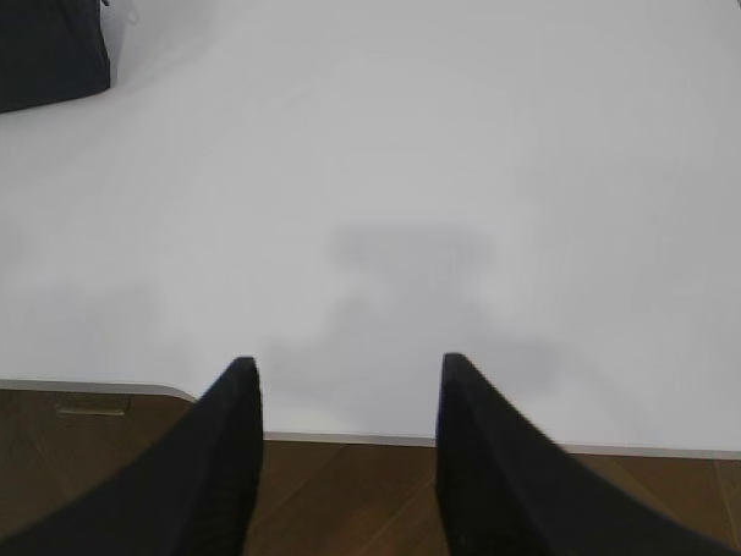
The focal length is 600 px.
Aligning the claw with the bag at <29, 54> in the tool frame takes 224 millimeters left and 35 millimeters up.
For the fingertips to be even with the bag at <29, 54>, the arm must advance 374 millimeters.
